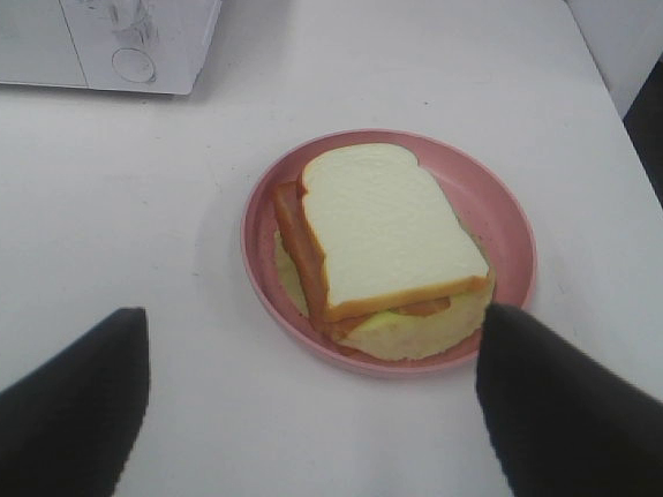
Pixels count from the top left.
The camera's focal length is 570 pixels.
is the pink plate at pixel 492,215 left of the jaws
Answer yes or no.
no
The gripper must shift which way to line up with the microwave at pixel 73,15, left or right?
Hmm, left.
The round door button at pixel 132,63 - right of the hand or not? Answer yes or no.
no
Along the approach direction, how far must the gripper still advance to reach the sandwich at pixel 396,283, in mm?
Something like 212 millimeters.
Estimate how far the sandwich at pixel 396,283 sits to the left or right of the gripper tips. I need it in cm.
Looks like 5.5 centimeters to the right.
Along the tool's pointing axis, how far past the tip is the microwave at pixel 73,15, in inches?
15.2 inches more.
